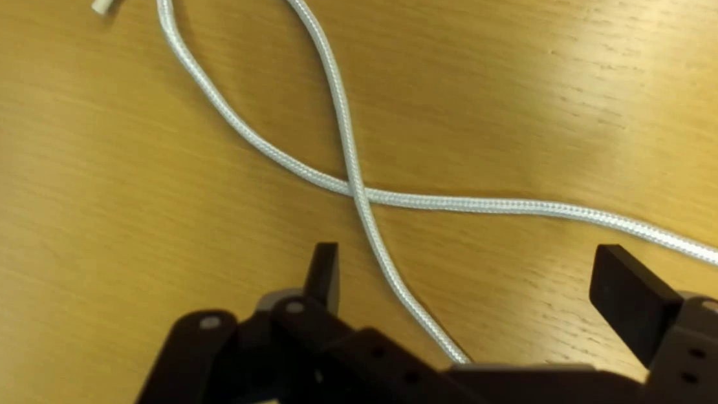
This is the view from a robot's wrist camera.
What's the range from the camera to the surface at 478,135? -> 20.4 cm
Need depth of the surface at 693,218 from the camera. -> 18.8 cm
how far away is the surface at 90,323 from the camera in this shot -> 26.8 cm
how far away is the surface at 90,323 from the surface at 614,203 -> 27.2 cm
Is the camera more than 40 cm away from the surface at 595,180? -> no
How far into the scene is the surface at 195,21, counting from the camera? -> 22.9 cm
